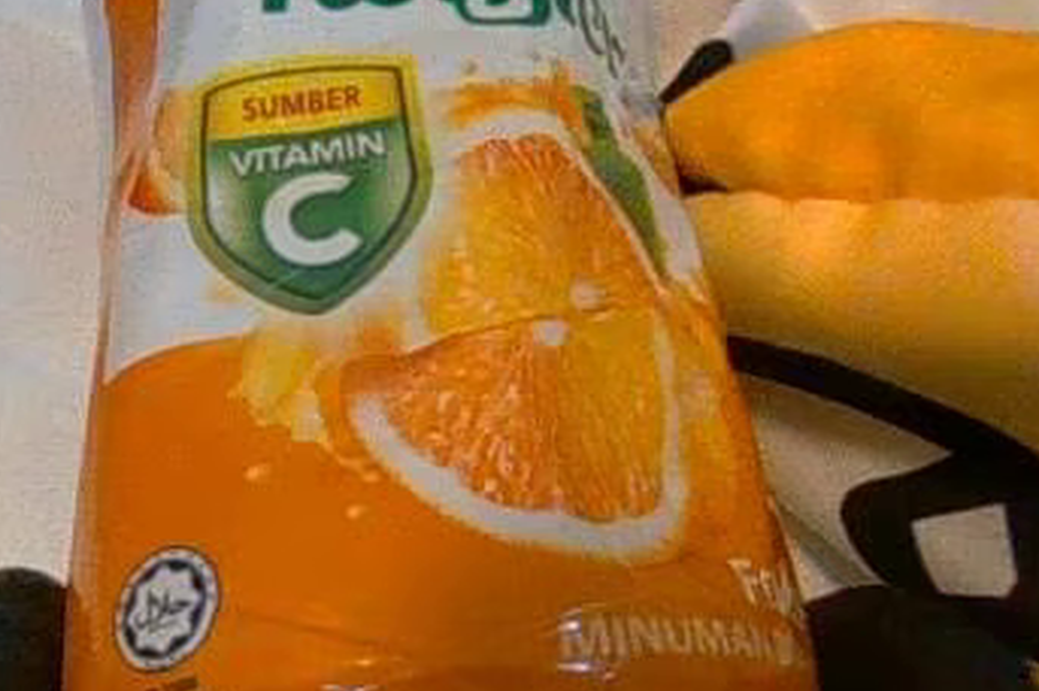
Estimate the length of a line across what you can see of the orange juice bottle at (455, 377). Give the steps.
Real size ≈ 4.5 cm
Edges: (90, 402), (725, 359)
Size in the image = sqrt((725 - 90)^2 + (402 - 359)^2) = 636 px
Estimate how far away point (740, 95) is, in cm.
11.3
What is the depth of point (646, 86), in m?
0.10
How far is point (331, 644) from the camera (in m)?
0.07
